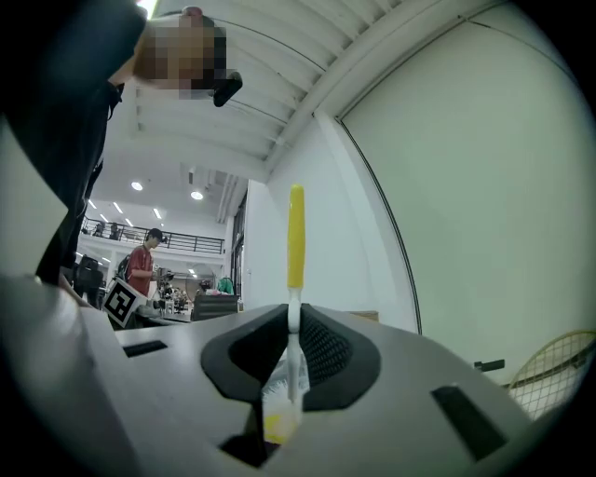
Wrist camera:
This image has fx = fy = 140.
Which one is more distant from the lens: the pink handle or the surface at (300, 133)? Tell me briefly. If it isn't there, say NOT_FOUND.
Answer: NOT_FOUND
Does the camera see the yellow-handled brush at a greater distance than the surface at (319, 245)? Yes or no? If it isn't there, say NOT_FOUND.
Answer: no
